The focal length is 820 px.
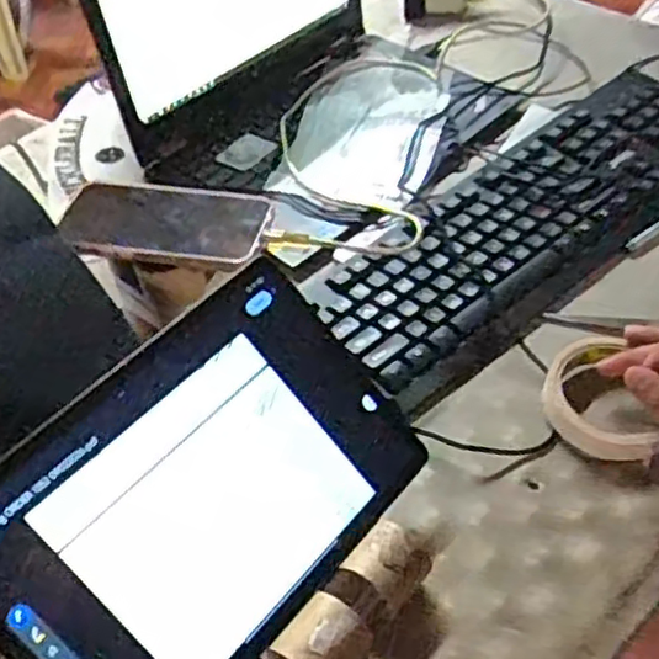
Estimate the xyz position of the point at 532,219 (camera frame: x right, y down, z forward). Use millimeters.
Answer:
(168, -90, 687)

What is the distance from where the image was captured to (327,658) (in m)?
0.420

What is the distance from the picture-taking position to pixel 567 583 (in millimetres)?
482

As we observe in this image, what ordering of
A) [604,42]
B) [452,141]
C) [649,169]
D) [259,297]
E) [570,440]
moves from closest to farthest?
[259,297] → [570,440] → [649,169] → [452,141] → [604,42]

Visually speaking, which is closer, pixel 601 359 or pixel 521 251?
pixel 601 359

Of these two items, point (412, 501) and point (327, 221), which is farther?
point (327, 221)

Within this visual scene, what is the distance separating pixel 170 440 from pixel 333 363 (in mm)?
118

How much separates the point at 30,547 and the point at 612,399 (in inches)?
15.45

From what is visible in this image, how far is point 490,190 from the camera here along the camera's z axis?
0.712 m

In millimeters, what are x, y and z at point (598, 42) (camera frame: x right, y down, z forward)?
(283, -301, 891)

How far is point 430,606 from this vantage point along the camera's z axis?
18.80 inches

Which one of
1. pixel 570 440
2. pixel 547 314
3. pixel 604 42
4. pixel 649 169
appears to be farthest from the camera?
pixel 604 42

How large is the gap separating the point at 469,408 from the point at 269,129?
1.263ft

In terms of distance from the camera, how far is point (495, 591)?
18.93 inches

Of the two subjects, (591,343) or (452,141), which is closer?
(591,343)

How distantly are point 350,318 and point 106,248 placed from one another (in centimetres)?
18.3

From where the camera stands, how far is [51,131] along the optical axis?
0.894 meters

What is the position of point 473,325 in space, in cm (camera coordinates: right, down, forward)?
(10.9, -0.2, 62.1)

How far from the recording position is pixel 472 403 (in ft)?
1.938

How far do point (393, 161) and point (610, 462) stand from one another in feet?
1.186

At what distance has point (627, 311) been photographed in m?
0.633

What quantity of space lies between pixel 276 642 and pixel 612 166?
0.503 meters

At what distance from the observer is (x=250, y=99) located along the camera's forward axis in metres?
0.851
